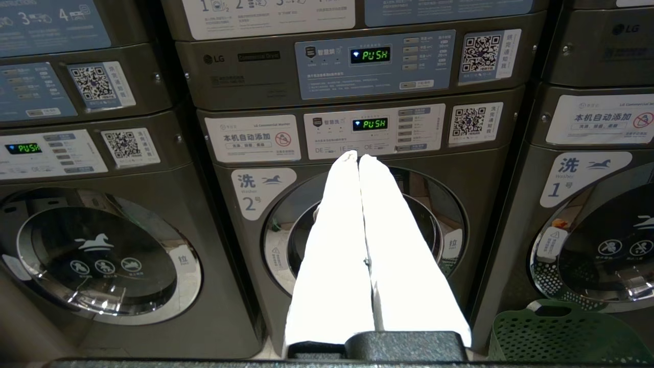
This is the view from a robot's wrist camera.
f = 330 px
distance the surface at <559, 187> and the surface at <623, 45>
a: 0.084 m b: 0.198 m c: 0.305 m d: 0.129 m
c
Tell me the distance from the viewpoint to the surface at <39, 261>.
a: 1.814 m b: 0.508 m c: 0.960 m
c
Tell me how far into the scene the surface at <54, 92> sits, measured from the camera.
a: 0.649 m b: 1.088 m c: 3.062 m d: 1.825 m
a
